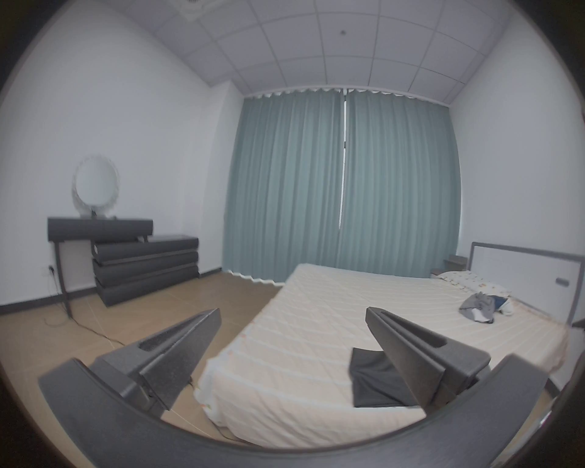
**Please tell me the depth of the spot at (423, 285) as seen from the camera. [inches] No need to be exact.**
I'd estimate 45 inches.

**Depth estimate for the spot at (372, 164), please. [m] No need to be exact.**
Roughly 1.73 meters from the viewpoint.

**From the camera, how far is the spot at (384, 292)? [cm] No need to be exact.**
Somewhere near 100 centimeters.

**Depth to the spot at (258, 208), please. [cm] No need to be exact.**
About 213 centimeters.

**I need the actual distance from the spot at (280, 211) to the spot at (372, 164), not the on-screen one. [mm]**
My estimate is 1322 millimeters.

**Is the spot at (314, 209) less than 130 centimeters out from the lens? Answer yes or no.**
no

